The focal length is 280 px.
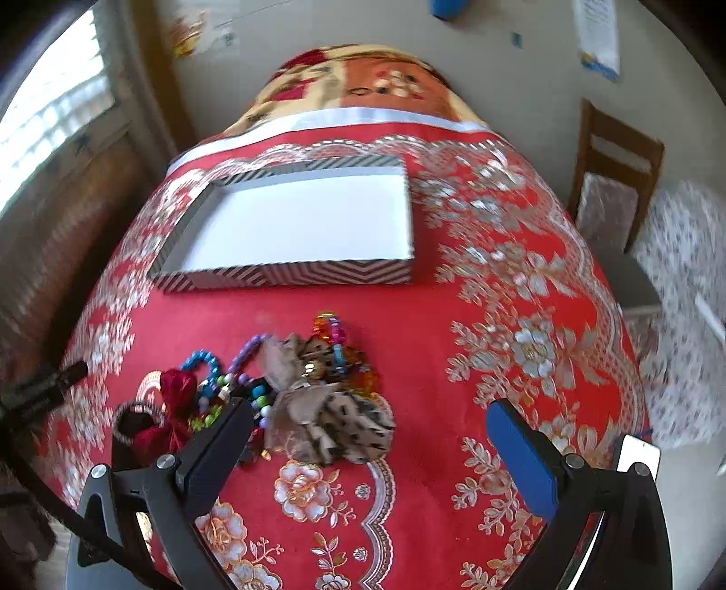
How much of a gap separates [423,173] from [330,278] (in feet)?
0.839

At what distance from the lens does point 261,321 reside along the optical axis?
266 millimetres

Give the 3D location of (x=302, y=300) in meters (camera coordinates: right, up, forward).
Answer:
(-0.063, 0.022, 0.275)

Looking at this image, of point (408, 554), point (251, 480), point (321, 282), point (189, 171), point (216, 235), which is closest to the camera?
point (408, 554)

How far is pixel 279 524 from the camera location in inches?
6.57

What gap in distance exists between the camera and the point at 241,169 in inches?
16.52

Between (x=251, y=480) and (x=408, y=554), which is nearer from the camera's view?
(x=408, y=554)

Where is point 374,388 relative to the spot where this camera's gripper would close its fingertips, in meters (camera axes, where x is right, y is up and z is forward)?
(0.006, -0.017, 0.093)

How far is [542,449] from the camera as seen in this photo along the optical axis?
0.069 metres

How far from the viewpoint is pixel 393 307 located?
26.2cm

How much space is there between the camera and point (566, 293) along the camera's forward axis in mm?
252

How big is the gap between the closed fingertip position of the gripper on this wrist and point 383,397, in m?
0.092

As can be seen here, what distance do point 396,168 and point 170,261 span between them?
1.179 ft

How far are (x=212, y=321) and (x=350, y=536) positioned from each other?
0.814ft

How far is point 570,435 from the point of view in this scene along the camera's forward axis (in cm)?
17.8

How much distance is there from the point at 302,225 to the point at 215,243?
0.436 ft

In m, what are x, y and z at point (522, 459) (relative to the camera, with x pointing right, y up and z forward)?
(0.052, -0.046, 0.074)

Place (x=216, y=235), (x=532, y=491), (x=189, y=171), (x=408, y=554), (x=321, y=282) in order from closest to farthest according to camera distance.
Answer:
(x=532, y=491)
(x=408, y=554)
(x=321, y=282)
(x=216, y=235)
(x=189, y=171)

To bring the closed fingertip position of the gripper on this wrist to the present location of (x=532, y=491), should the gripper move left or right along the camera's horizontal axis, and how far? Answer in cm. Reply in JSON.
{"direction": "right", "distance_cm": 5.1}

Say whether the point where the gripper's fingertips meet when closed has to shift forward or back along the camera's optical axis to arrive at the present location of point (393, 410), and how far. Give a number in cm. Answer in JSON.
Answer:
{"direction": "forward", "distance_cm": 8.2}

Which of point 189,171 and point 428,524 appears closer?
point 428,524

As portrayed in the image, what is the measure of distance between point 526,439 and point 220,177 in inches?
22.44

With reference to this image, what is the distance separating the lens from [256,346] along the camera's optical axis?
246 millimetres

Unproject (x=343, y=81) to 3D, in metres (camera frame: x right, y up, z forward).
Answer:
(-0.052, 0.564, 0.475)

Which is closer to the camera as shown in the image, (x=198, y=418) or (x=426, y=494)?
(x=426, y=494)

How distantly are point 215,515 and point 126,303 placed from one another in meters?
0.337

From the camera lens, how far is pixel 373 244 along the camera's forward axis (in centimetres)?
30.7
